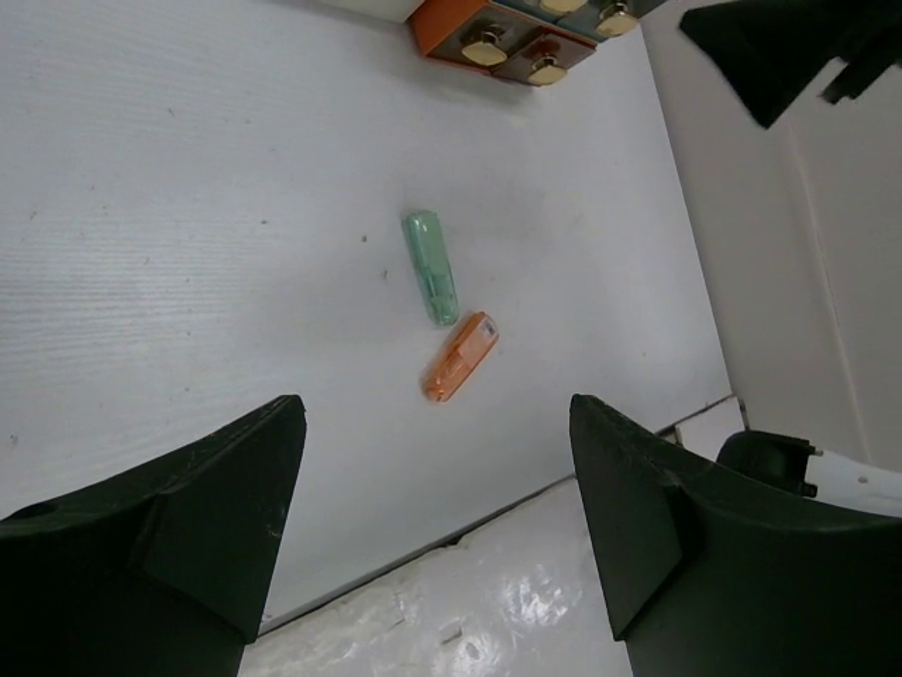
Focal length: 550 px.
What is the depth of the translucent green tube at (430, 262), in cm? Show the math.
Physical size ≈ 8.4 cm
Opposite edges: (418, 211), (446, 325)
Apparent size = √((446 - 418)² + (325 - 211)²) = 117 px
Distance = focal length × physical size / apparent size = 550 × 8.4 / 117 = 39.5 cm
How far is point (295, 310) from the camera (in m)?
0.325
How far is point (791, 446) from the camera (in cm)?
44.5
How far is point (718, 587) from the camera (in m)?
0.067
